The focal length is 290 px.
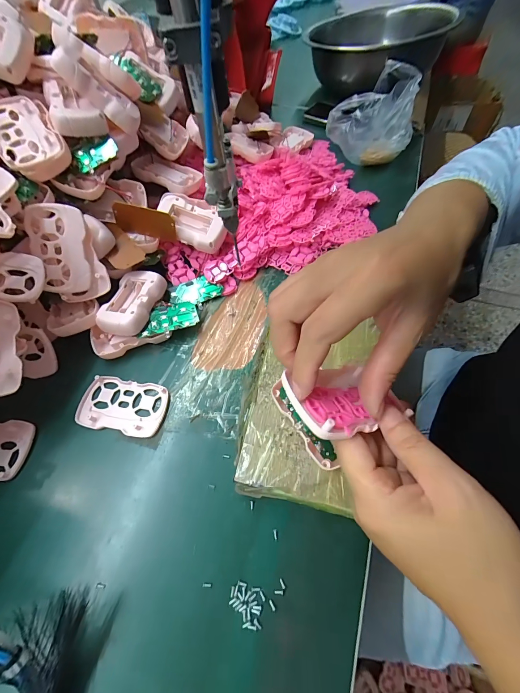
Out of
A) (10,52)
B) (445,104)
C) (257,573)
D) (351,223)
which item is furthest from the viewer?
(445,104)

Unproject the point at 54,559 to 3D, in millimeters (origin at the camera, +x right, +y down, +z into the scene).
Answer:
(-165, 171, 235)

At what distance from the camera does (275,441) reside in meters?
0.26

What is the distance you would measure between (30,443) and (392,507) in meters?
0.32

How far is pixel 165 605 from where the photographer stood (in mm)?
222

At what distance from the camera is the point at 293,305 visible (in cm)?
16.3

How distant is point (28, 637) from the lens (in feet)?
0.65

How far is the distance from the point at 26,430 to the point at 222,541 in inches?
8.67

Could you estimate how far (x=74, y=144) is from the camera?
31.9 cm

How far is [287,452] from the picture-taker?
0.25 m

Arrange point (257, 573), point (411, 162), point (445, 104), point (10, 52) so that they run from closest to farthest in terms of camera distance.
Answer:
point (257, 573), point (10, 52), point (411, 162), point (445, 104)

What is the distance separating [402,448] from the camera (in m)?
0.16

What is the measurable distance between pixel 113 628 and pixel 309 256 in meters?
0.41

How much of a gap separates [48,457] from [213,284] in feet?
0.83

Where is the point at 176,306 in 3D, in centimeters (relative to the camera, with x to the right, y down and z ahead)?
(-9.9, -4.7, 34.8)

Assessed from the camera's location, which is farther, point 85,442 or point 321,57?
point 321,57

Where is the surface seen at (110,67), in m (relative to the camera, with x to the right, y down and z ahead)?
(-0.160, -0.299, 0.314)

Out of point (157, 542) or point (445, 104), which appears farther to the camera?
point (445, 104)

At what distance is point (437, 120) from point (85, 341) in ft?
5.89

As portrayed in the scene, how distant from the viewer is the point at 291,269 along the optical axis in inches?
15.41

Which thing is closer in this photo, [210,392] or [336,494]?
[336,494]

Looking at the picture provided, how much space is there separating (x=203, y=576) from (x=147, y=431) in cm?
13.2

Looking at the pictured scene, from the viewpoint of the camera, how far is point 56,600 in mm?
215
